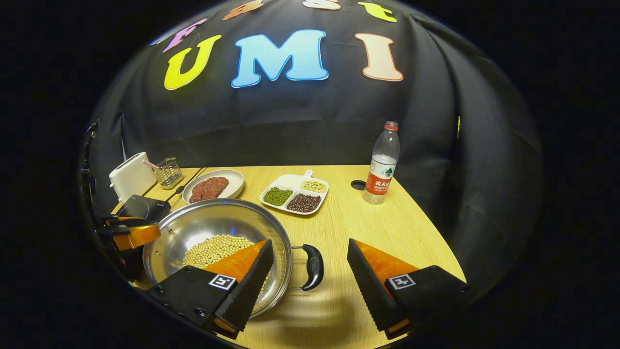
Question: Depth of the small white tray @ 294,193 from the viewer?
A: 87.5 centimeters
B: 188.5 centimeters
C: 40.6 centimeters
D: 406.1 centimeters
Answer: C

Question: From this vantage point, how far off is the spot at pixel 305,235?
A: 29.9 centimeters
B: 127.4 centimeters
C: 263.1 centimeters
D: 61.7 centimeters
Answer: A

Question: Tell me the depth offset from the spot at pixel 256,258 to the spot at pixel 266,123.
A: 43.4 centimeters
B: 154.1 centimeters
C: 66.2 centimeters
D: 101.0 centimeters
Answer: A

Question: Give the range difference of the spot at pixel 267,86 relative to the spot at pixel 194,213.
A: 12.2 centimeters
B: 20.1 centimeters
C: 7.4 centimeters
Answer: B

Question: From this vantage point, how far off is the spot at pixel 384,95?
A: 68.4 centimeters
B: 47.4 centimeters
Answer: B

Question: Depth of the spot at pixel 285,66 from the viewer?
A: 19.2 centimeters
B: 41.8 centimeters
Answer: B

